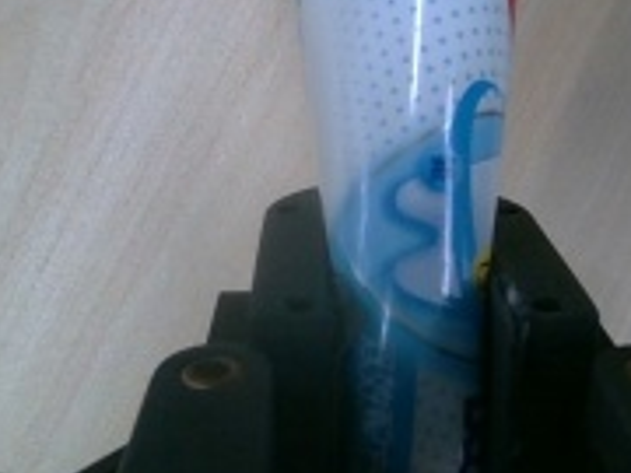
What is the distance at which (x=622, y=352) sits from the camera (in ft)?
0.248

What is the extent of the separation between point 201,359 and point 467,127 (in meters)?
0.036

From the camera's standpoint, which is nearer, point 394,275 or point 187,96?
point 394,275

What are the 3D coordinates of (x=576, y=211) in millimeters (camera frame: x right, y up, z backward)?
(61, 6, -177)

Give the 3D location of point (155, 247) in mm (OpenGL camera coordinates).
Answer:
(-35, -2, -169)

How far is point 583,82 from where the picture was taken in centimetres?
17.6

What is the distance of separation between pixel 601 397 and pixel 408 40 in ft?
0.130

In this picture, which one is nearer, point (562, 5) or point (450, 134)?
point (450, 134)

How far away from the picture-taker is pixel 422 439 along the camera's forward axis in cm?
8.3

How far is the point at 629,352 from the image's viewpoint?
2.97 inches

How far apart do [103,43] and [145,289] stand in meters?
0.055

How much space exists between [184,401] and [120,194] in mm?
108

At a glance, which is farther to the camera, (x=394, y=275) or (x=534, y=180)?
(x=534, y=180)

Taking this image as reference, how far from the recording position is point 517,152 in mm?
175

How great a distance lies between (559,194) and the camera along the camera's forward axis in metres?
0.176

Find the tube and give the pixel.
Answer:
(415,134)

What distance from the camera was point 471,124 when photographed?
0.080 metres

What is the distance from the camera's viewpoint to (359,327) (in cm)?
8.3
